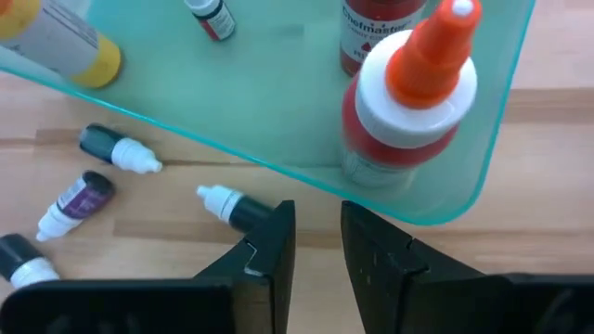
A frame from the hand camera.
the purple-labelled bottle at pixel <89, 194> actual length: 0.05 m.
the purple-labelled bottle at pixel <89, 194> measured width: 0.02 m.
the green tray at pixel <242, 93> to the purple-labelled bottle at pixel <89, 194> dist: 0.10 m.
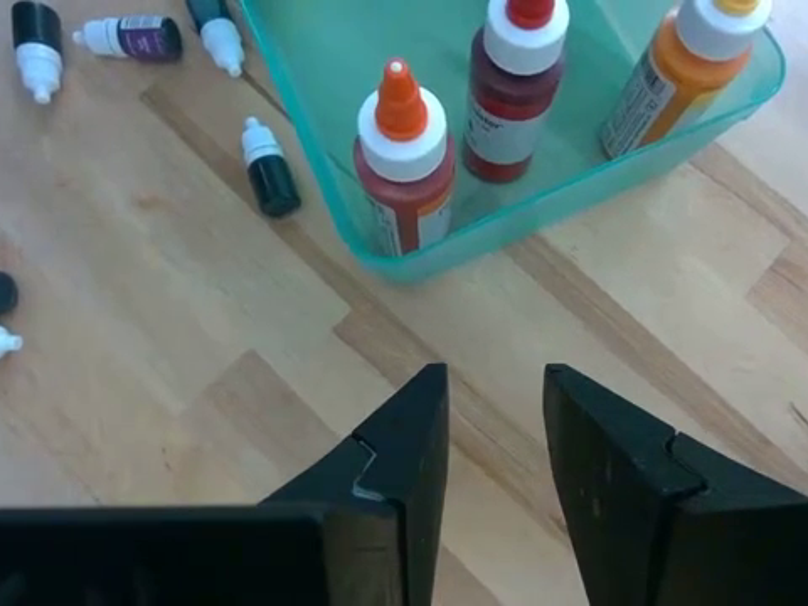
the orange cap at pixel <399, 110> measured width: 0.01 m.
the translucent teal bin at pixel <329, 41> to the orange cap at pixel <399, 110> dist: 0.16 m.
